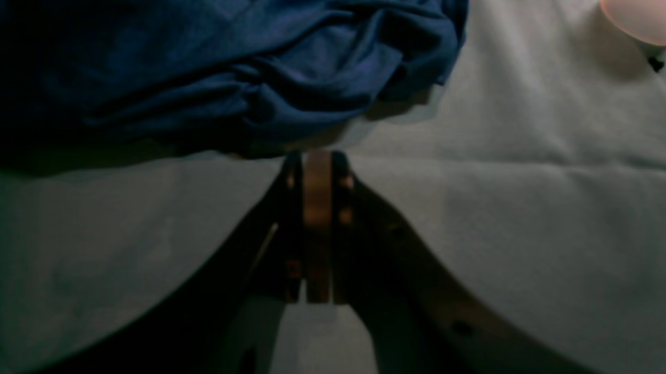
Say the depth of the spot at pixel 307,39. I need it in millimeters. 240
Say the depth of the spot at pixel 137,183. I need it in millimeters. 184
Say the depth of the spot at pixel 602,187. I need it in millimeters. 243
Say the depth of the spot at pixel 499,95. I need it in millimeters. 275
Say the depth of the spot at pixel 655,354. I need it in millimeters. 187
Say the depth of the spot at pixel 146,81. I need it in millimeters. 182
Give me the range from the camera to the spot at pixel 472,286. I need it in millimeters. 189
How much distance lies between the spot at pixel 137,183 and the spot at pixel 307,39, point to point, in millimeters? 141
